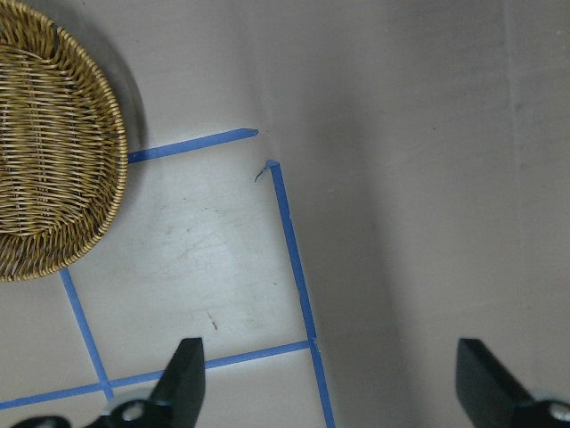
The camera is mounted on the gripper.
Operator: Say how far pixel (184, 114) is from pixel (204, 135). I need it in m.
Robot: Around 0.026 m, point to point.
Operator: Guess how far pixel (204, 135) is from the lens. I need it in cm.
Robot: Pixel (204, 135) sits about 39.5 cm away.
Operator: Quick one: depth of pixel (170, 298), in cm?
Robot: 43.2 cm from the camera.
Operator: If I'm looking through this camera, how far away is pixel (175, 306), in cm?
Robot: Looks like 43.5 cm.
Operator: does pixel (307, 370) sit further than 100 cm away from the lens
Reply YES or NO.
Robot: NO
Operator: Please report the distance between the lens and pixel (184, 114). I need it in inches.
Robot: About 15.3 in.
